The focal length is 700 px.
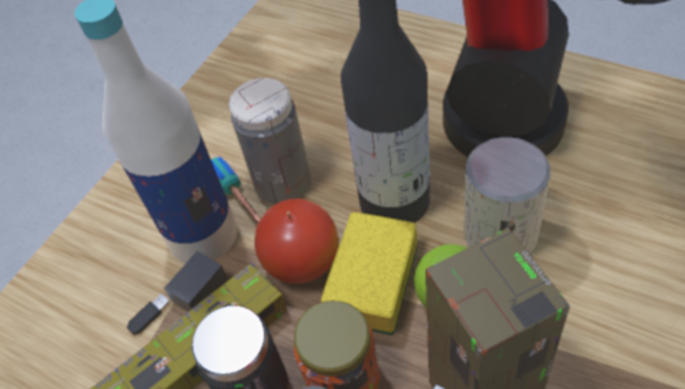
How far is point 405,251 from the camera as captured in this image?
0.666 meters

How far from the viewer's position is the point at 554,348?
493mm

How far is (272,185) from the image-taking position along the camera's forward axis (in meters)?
0.732

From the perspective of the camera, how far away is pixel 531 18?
642mm

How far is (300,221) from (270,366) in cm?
14.1

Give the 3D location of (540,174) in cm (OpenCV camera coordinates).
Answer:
(17.5, -1.8, 61.6)

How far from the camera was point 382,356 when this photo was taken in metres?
0.648

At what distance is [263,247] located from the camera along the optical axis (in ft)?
2.162

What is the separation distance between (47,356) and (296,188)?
29.3 cm

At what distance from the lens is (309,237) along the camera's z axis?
2.134ft

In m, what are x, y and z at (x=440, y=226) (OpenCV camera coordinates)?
(0.102, 0.033, 0.726)

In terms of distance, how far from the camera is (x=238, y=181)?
0.770m

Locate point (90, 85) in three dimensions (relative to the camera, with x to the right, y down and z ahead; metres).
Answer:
(-0.662, -0.287, 1.840)

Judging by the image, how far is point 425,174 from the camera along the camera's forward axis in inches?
27.12
